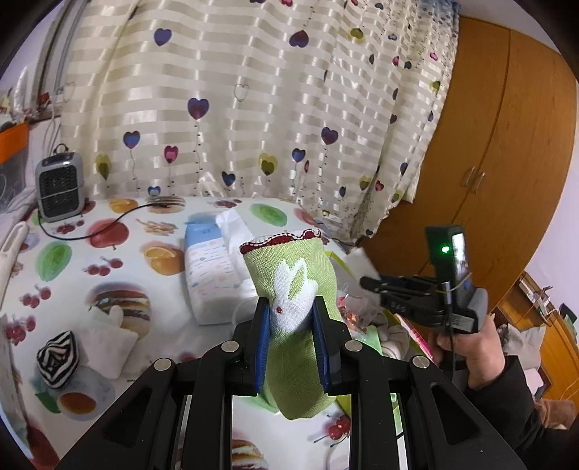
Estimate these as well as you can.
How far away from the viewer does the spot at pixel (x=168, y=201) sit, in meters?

~0.454 m

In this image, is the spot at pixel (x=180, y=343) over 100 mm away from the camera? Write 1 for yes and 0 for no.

1

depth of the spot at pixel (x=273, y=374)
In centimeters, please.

~11.1 cm

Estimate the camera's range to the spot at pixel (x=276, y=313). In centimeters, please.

~10.7 cm

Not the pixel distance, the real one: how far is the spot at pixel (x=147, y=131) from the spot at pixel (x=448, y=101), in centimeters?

~117.3 cm

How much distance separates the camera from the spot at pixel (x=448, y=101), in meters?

~0.660 m

